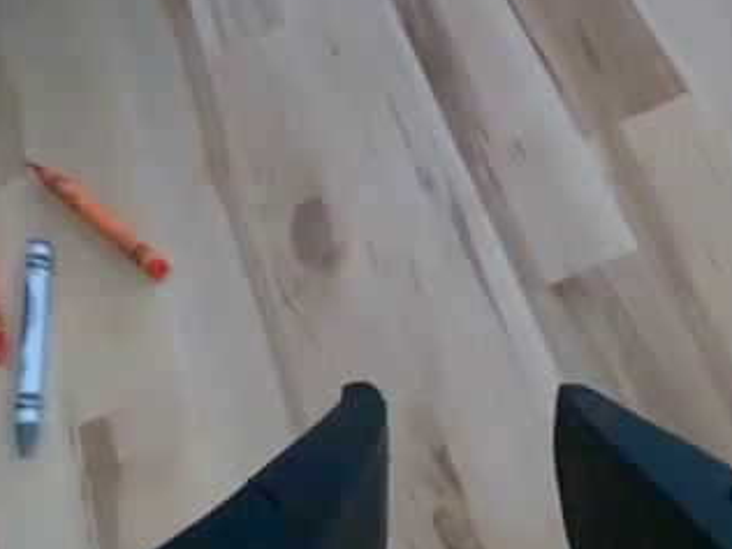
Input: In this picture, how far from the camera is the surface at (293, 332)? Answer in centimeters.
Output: 28.6 centimeters.
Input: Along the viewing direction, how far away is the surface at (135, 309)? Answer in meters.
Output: 0.310 meters.
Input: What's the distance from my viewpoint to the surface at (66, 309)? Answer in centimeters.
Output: 32.0 centimeters.
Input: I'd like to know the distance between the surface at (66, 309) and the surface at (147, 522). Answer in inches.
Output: 3.9 inches.
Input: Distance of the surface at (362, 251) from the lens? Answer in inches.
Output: 11.4 inches.
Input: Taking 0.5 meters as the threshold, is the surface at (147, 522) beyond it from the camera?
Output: No.
